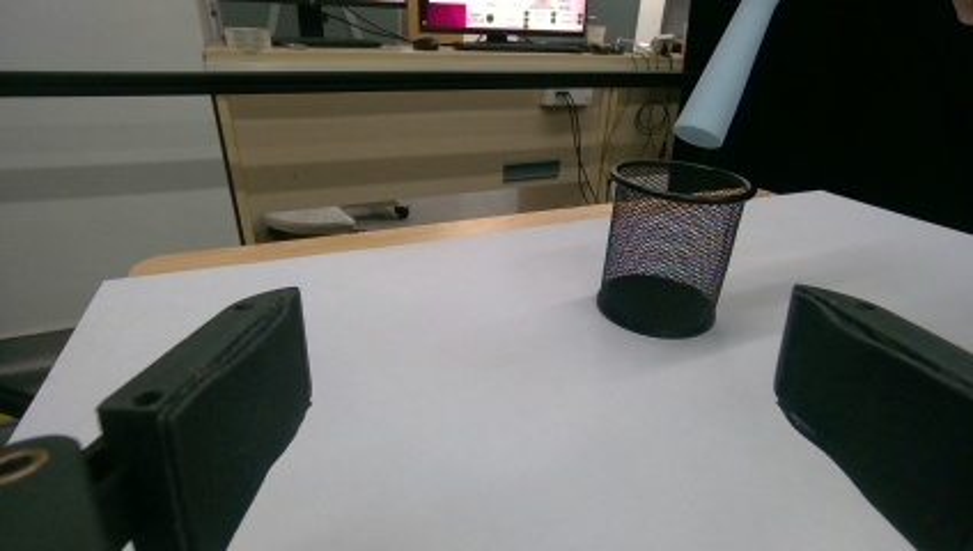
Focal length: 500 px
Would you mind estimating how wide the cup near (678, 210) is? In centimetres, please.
7.4
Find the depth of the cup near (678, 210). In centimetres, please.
28.5
